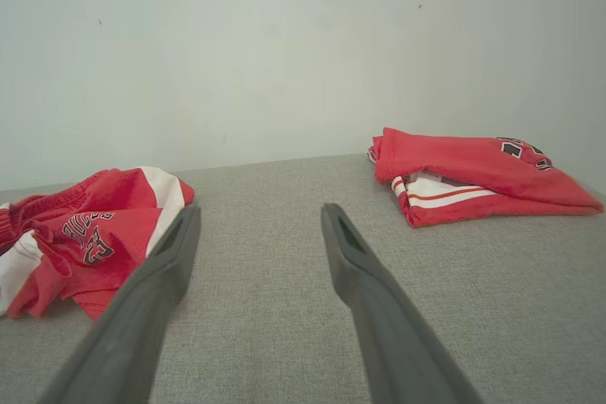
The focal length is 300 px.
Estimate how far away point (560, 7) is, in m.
0.488
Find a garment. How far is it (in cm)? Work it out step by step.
Pixel: (460, 178)
Opposite edges: (375, 175), (587, 192)
Size in pixels = sqrt((587 - 375)**2 + (192 - 175)**2) = 213 px
True size ~ 20.8 cm
Depth = focal length * true size / size in pixels = 300 * 20.8 / 213 = 29.3 cm
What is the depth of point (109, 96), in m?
0.602
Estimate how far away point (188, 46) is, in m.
0.552
